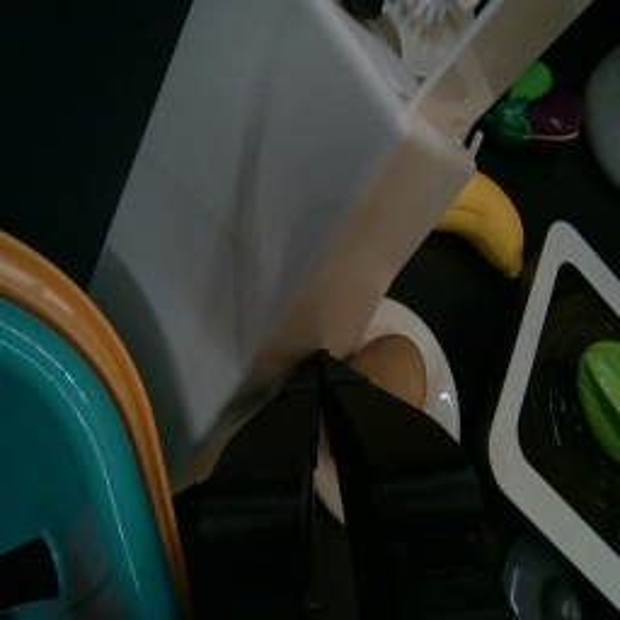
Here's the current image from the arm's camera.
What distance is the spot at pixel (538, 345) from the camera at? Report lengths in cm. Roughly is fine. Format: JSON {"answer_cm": 23}
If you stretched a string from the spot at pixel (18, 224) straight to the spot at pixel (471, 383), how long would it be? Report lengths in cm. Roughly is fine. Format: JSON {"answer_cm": 25}
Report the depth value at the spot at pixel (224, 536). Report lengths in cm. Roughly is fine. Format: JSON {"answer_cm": 7}
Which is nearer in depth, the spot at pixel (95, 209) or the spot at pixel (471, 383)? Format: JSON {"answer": "spot at pixel (95, 209)"}
